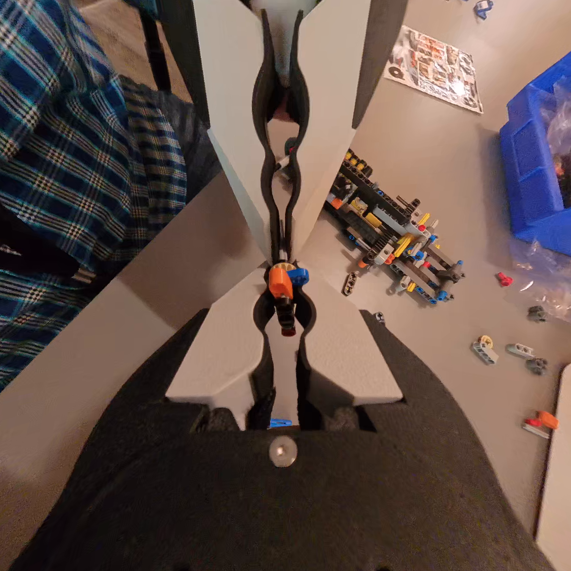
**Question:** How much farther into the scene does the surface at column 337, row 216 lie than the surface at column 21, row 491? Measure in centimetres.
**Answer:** 10.2 cm

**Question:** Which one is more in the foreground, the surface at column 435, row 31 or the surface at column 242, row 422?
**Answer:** The surface at column 242, row 422

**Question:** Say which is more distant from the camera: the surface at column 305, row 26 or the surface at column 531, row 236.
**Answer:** The surface at column 531, row 236

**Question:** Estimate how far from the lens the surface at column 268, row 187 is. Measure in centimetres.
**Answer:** 11.0 cm

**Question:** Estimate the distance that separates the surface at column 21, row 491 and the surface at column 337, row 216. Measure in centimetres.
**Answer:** 28.8 cm

